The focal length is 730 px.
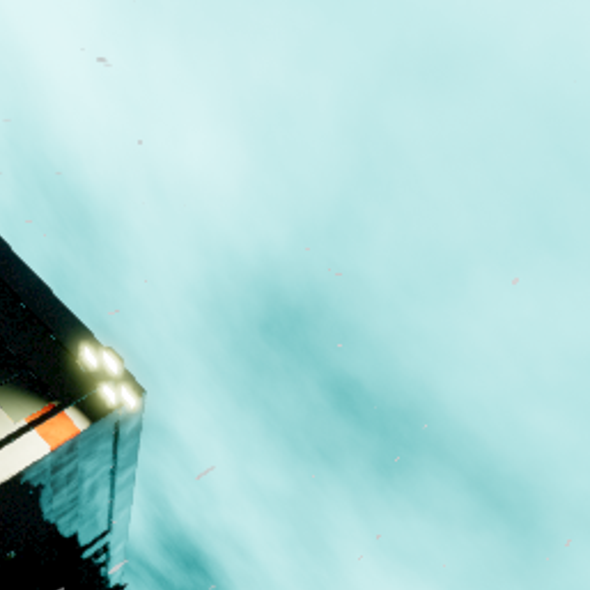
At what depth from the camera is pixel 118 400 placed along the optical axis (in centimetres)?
2379

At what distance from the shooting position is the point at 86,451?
2539cm

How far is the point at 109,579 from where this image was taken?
37.6 meters

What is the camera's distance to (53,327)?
2566 centimetres

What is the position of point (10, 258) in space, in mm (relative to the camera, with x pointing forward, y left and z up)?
(27060, 9945, 1163)

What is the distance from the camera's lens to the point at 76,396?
22.4 m

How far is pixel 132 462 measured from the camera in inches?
1123

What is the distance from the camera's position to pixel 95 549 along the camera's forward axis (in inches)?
1291

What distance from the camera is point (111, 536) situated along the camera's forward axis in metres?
32.9

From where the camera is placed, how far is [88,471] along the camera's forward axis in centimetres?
2676

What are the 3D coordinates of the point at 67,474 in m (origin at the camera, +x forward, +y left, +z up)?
(25.60, 7.70, -6.22)
